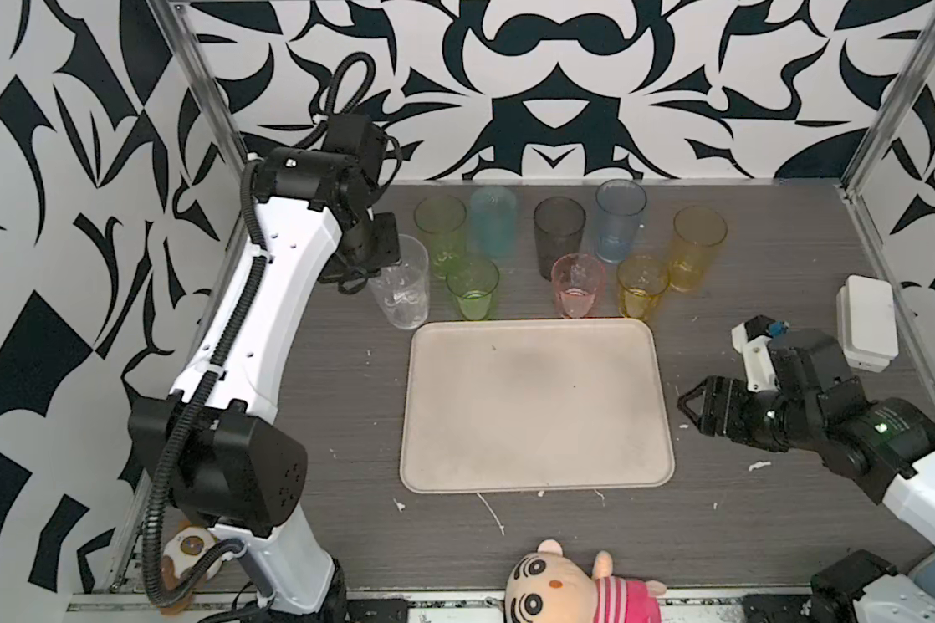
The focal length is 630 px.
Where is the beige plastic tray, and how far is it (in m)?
(533, 404), 0.941 m
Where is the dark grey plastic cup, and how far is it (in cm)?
(559, 222), 101.5 cm
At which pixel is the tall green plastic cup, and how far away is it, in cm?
(441, 220), 100.1 cm
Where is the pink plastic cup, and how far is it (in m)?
(579, 282), 1.063 m
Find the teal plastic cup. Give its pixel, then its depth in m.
(493, 208), 1.105 m
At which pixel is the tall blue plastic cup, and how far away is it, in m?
(619, 201), 1.043 m
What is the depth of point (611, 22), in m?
1.041
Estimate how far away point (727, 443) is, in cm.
90.9
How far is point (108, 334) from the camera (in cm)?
86.3
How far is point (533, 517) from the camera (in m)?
0.849
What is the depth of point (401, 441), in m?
0.898
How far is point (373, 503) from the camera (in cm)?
86.5
